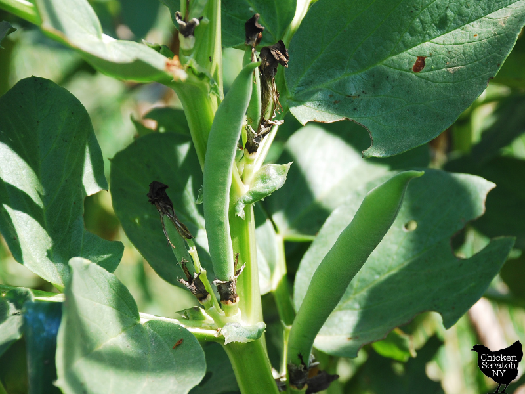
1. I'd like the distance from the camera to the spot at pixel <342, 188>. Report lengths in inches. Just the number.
14.7
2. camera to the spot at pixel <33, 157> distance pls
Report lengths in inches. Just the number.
11.0
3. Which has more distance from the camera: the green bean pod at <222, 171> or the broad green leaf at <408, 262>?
broad green leaf
